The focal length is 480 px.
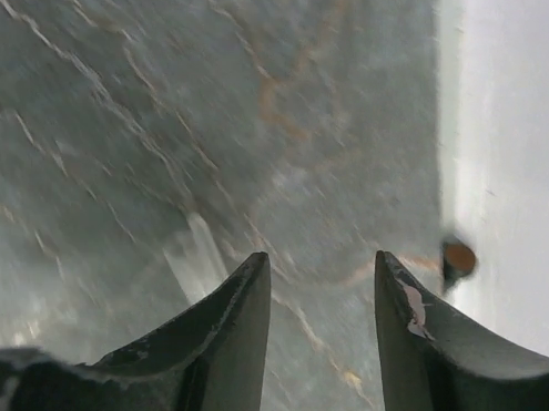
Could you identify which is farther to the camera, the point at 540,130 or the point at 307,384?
the point at 307,384

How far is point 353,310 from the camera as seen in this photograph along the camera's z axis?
22.5 centimetres

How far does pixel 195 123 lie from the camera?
0.132 meters

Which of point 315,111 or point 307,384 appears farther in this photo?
point 307,384

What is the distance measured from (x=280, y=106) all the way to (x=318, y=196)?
42 millimetres

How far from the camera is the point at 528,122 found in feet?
0.642

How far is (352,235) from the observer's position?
0.645 ft

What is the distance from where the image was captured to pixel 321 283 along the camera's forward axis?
0.653 ft

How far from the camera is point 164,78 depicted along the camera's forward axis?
0.400 feet

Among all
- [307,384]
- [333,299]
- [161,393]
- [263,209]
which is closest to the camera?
[161,393]

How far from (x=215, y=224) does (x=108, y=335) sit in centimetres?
4.5

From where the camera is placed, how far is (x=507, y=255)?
0.827 feet

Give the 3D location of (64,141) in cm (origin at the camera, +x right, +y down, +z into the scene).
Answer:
(-4.8, -1.5, 11.6)

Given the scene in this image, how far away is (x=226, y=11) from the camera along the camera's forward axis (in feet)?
0.402

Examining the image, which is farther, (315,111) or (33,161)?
(315,111)

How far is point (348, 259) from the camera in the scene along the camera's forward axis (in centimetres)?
20.3

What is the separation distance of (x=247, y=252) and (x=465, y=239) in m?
0.161

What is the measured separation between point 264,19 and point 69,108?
0.054m

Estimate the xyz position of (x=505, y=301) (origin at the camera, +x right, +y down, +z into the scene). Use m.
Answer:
(0.140, 0.059, 0.278)

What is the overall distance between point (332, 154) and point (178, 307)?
7.3 cm

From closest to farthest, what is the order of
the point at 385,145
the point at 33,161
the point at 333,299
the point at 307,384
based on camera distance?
the point at 33,161, the point at 385,145, the point at 333,299, the point at 307,384

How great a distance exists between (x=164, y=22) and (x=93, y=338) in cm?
9.2

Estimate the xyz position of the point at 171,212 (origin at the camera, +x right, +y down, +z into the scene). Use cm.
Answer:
(-2.9, 0.2, 14.1)
